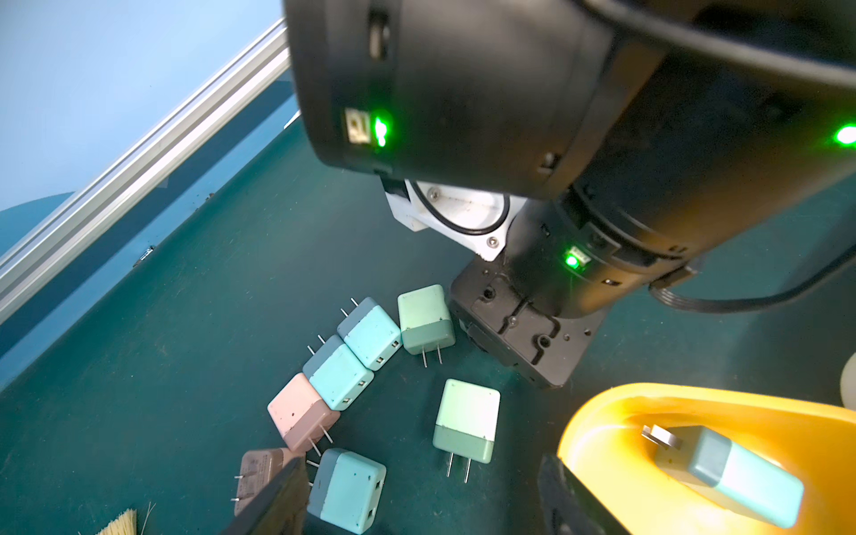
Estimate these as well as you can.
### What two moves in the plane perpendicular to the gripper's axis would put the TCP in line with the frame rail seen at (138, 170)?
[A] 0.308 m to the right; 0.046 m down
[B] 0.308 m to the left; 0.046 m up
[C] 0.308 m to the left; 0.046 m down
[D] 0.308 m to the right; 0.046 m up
B

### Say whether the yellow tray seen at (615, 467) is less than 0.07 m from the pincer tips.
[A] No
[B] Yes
A

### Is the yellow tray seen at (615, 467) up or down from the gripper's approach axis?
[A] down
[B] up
A

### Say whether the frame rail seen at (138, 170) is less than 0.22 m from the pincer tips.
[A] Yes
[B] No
B

